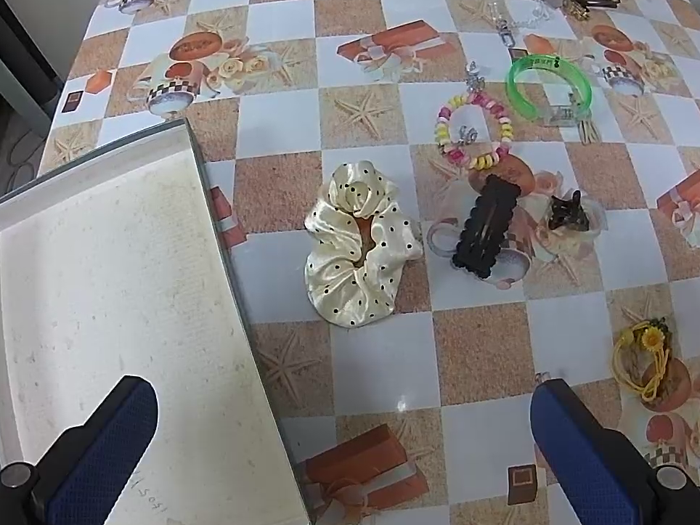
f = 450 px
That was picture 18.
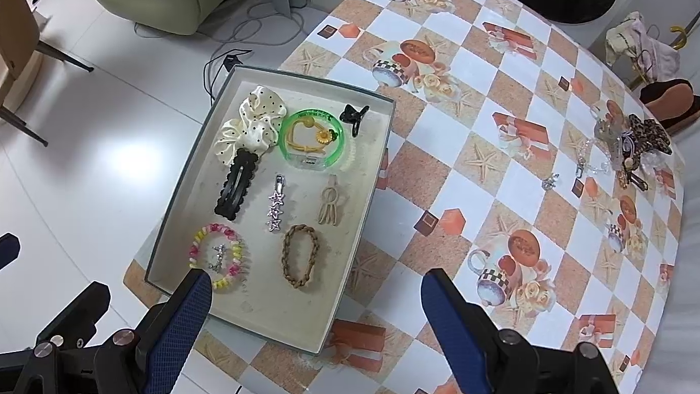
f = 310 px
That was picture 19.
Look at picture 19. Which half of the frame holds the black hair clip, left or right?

left

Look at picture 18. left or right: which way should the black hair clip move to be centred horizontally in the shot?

left

